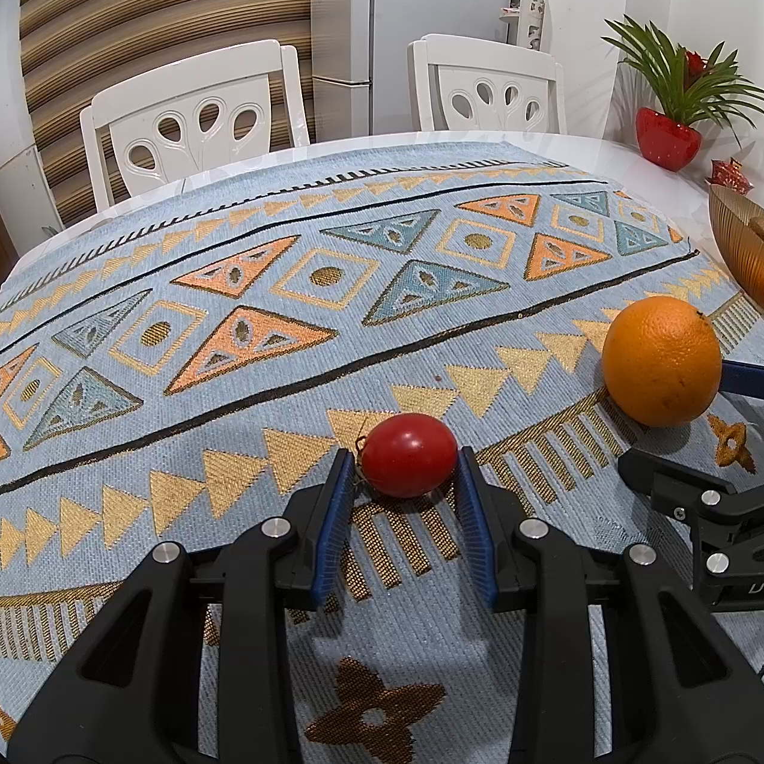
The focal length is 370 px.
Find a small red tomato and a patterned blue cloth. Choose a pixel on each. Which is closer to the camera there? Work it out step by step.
Small red tomato: at (407, 456), depth ~ 10.9 cm
Patterned blue cloth: at (180, 369), depth ~ 15.4 cm
Comparison: 10.9 < 15.4
Closer to the camera: small red tomato
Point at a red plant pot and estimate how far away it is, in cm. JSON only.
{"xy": [671, 144], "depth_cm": 49.2}
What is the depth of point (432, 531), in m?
0.12
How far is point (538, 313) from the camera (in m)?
0.19
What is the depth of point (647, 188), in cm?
40.5
